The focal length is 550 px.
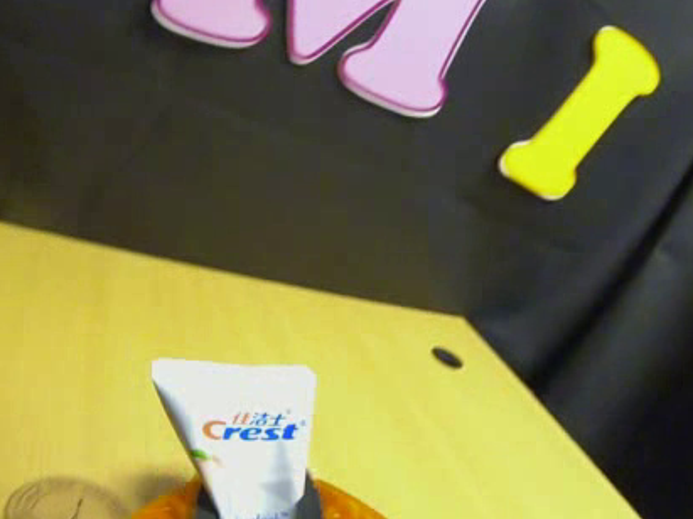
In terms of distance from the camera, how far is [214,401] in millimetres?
115

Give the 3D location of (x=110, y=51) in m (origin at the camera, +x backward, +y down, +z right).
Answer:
(-0.460, -0.236, -0.226)

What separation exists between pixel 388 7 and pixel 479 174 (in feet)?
0.954

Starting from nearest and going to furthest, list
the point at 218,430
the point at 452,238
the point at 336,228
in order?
the point at 218,430
the point at 336,228
the point at 452,238

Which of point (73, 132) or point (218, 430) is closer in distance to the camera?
point (218, 430)

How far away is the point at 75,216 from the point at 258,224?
9.07 inches

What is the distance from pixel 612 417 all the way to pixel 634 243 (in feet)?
1.225

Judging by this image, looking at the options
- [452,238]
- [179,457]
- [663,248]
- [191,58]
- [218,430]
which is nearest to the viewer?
[218,430]

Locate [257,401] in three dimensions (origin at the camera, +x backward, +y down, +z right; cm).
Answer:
(-11.8, 3.7, -2.0)

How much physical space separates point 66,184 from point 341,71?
34.5 centimetres

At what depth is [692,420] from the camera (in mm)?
753

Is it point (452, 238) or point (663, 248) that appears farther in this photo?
point (663, 248)

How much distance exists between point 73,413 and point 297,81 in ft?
1.429

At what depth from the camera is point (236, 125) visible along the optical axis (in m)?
0.569

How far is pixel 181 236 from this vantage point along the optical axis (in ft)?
2.132

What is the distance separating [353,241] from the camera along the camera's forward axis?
0.735 meters

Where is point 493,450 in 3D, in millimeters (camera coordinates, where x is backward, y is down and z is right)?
(-602, 259, 184)

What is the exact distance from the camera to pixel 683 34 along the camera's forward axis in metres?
0.655

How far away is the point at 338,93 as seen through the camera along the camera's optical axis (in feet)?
1.901

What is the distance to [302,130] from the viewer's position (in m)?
0.598

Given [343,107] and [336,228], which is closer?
[343,107]

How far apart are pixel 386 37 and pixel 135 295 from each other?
43.3cm

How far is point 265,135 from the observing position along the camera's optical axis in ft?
1.928
